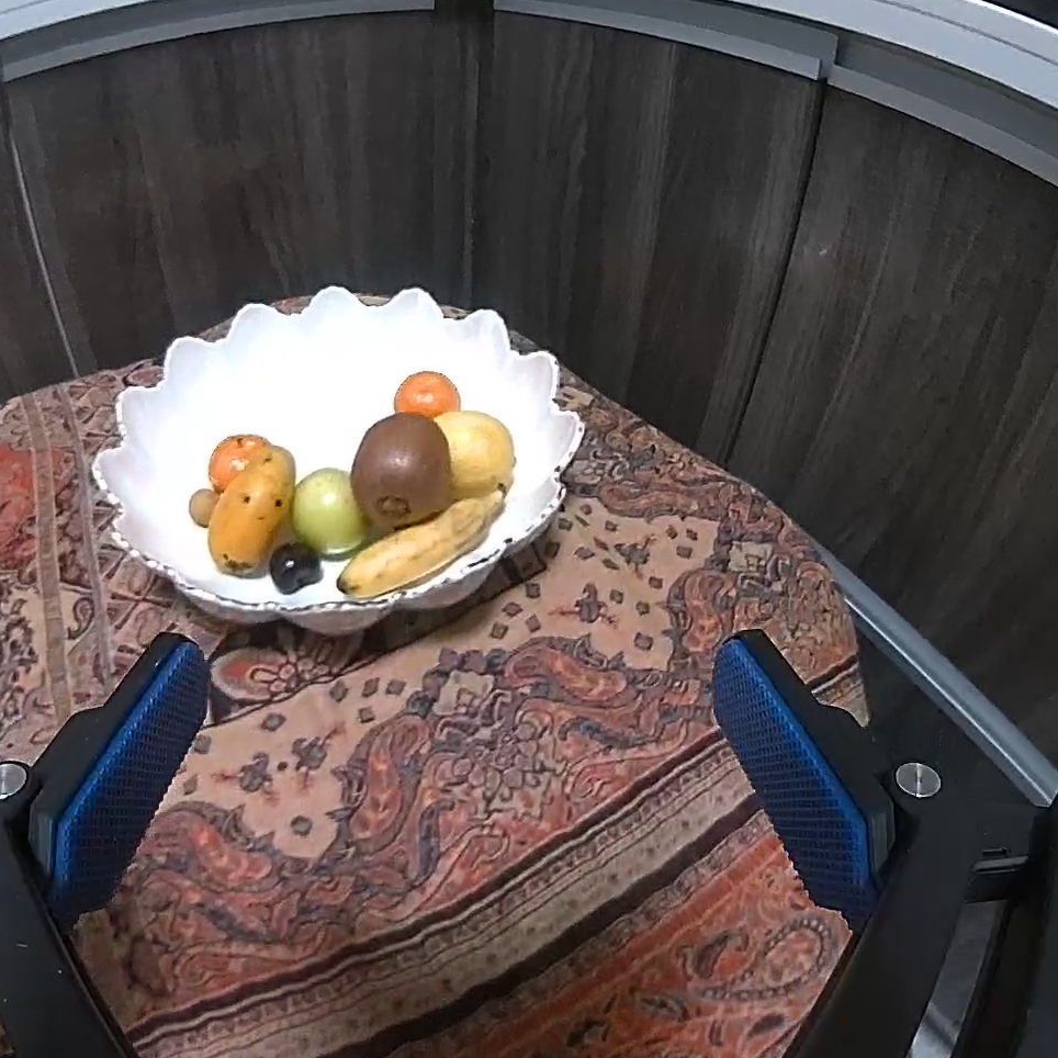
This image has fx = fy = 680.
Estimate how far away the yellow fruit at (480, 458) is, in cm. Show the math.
Actual size ≈ 4.9 cm
Opposite edges: (468, 410), (489, 492)
Apparent size = √((489 - 468)² + (492 - 410)²) = 85 px
Distance = focal length × actual size / apparent size = 680 × 4.9 / 85 = 39.2 cm
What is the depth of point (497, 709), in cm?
31.8
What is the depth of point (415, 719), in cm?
31.3
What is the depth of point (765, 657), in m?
0.097
